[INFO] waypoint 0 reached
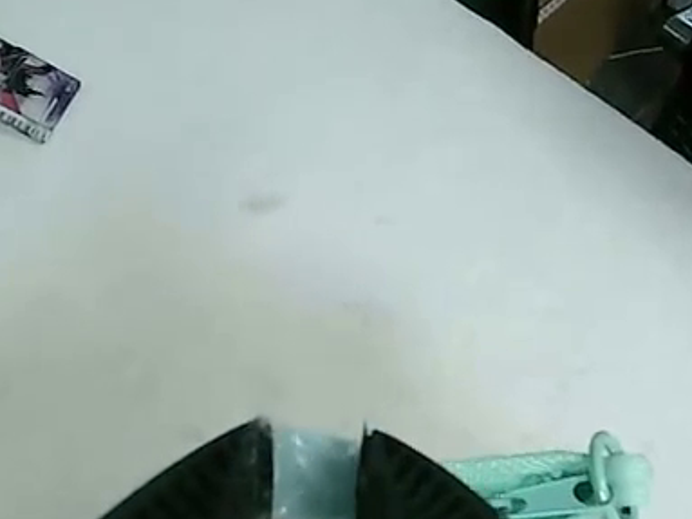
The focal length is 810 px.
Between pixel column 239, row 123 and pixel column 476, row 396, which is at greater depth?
pixel column 239, row 123
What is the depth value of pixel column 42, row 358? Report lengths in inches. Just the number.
16
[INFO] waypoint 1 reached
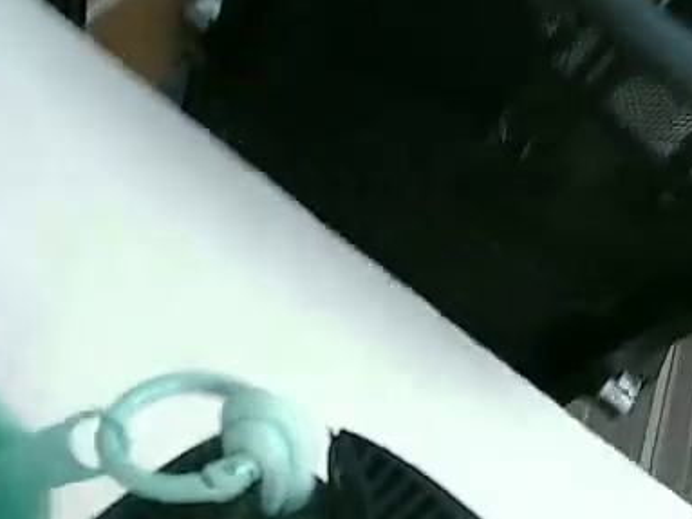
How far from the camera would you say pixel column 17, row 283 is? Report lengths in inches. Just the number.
14
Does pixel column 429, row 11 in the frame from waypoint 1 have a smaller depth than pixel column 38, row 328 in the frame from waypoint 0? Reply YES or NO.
NO
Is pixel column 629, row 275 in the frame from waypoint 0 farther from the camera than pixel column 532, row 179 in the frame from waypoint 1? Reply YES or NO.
NO
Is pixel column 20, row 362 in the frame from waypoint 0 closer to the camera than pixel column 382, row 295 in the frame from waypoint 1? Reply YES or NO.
YES
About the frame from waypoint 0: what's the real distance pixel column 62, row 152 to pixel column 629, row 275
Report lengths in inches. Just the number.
13
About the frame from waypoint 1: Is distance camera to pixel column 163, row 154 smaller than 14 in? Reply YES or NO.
NO
